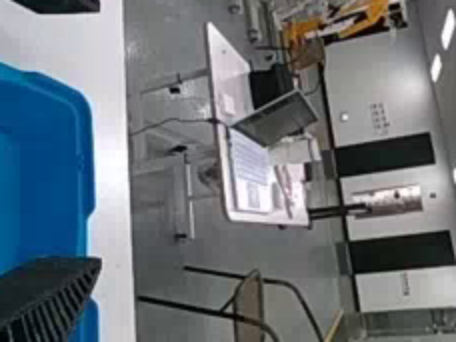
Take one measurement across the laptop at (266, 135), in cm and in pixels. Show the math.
Physical size ~ 34.0 cm
Edges: (236, 202), (286, 95)
Size in the image = sqrt((286 - 236)**2 + (202 - 95)**2) = 118 px
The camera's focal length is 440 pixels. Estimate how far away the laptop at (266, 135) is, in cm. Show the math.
Depth = focal length * physical size / size in the image = 440 * 34.0 / 118 = 126.8 cm
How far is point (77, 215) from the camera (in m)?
0.413
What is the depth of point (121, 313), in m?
0.556
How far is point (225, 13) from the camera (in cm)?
397.6
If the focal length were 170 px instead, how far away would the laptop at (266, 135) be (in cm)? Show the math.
Depth = focal length * physical size / size in the image = 170 * 34.0 / 118 = 49.0 cm
